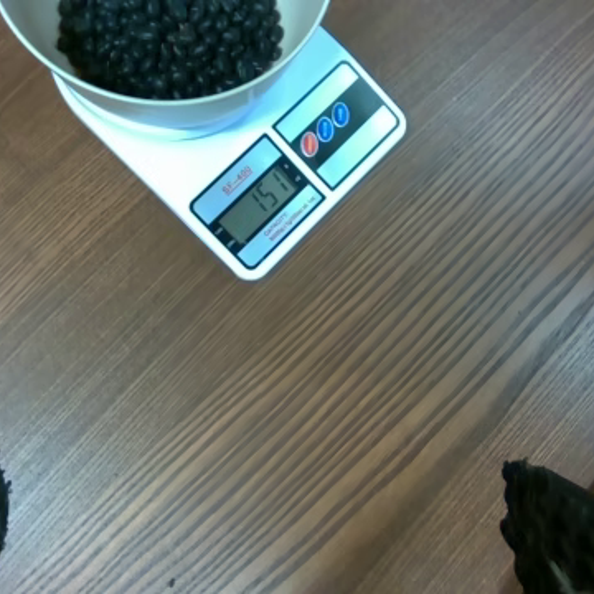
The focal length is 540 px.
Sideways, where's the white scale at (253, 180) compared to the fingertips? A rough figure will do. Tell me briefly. Probably 9 mm to the left.
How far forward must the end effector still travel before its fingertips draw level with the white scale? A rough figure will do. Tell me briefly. Approx. 255 mm.
